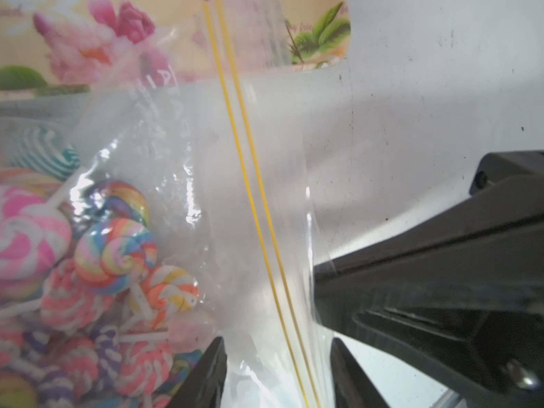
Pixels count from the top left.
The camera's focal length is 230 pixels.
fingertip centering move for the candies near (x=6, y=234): left: 3.3 inches, up: 1.8 inches
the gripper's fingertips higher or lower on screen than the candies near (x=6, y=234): lower
